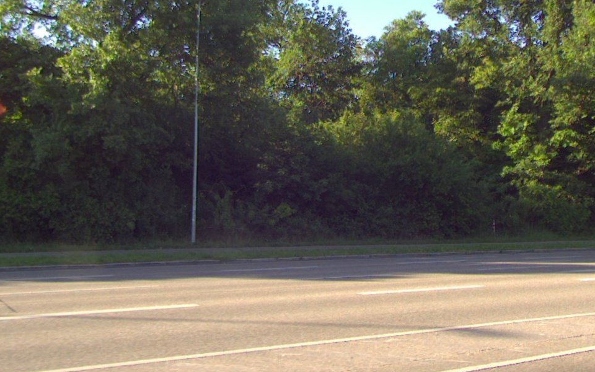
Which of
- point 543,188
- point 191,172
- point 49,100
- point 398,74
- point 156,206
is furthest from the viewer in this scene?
point 398,74

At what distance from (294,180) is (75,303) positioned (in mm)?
19964

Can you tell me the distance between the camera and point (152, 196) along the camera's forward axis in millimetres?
25746

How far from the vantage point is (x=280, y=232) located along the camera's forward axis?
90.7 feet

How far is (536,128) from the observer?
39.2 meters

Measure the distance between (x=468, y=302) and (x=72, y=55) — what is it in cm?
1869

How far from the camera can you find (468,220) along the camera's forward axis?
34736 mm

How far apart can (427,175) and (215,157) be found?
35.1 ft

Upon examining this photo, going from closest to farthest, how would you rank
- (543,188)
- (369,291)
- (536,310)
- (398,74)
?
(536,310) → (369,291) → (543,188) → (398,74)

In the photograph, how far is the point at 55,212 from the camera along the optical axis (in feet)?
75.8

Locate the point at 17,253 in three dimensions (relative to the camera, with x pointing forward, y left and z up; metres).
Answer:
(17.93, 8.32, -1.91)

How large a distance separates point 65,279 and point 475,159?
86.9 feet

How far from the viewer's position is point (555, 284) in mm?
11495

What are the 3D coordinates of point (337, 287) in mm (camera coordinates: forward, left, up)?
(10436, -682, -1682)

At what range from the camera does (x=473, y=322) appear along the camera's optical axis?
7.64 meters

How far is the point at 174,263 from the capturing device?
16.3 m

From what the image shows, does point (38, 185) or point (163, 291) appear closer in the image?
point (163, 291)

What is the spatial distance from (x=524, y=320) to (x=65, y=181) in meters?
19.5

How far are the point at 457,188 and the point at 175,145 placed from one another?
49.6 feet

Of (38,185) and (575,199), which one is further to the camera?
(575,199)

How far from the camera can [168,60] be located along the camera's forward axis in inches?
1012

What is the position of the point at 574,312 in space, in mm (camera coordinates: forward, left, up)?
(8500, -3848, -1686)

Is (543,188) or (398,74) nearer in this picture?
(543,188)
